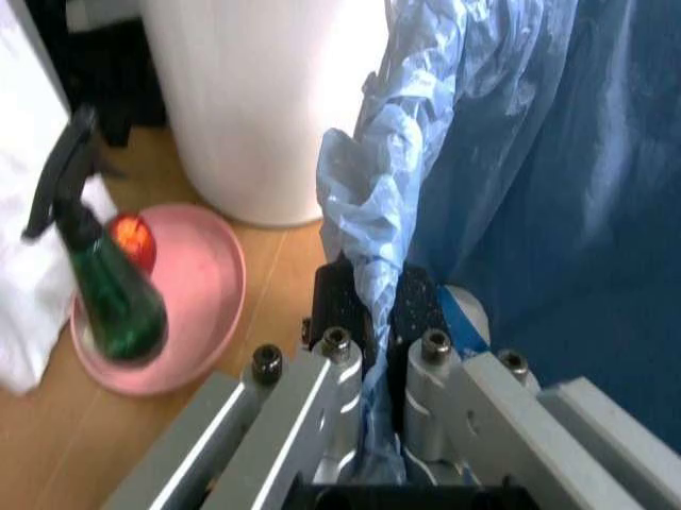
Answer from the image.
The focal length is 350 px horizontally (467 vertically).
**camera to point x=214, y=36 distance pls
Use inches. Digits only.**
14.0

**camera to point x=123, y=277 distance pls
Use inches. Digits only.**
13.9

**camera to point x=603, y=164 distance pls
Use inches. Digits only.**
7.2

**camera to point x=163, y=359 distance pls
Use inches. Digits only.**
16.9

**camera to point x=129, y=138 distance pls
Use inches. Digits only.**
22.8

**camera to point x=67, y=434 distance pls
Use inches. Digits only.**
15.1

